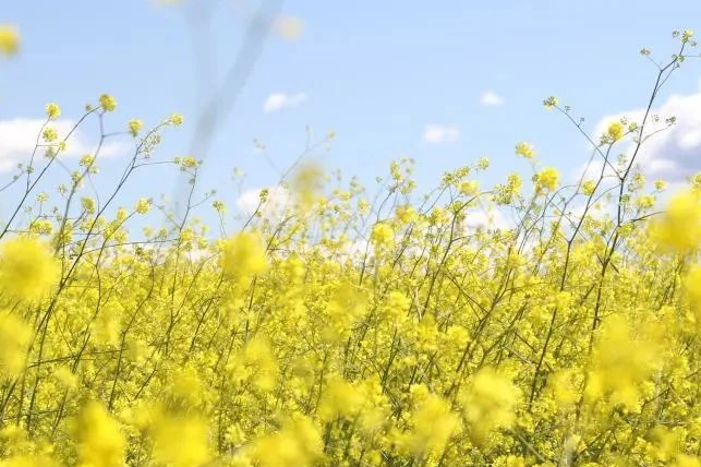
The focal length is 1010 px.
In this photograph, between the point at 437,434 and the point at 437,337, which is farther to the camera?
the point at 437,337

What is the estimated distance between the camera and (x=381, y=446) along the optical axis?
3.87 metres

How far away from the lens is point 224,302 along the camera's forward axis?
17.9 feet

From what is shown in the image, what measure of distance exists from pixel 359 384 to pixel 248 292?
1.79 m

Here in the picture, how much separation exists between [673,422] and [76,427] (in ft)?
10.8

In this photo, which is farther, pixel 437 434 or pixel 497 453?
pixel 497 453

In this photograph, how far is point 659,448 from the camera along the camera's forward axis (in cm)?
405

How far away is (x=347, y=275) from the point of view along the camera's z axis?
727 cm

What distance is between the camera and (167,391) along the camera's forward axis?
441 cm

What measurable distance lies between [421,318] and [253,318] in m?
0.94

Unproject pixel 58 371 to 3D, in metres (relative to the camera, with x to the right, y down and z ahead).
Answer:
(-1.03, 0.49, 3.53)

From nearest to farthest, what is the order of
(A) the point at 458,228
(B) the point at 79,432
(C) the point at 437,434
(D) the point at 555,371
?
(B) the point at 79,432 → (C) the point at 437,434 → (D) the point at 555,371 → (A) the point at 458,228

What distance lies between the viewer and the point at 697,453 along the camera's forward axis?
14.7 ft

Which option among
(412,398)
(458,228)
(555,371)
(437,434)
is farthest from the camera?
(458,228)

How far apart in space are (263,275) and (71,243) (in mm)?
1292

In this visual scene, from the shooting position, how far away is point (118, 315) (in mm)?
5026

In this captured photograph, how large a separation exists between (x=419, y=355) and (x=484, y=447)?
52 cm

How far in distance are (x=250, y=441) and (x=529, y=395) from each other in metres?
1.59

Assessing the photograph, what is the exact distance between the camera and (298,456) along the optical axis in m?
3.05

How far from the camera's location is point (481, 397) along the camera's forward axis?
3.64 metres

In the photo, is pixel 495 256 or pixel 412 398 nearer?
pixel 412 398

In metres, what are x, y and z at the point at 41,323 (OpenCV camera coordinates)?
(-1.38, 0.40, 4.47)

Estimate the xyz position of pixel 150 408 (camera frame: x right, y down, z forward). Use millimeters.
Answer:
(-664, 583, 3338)
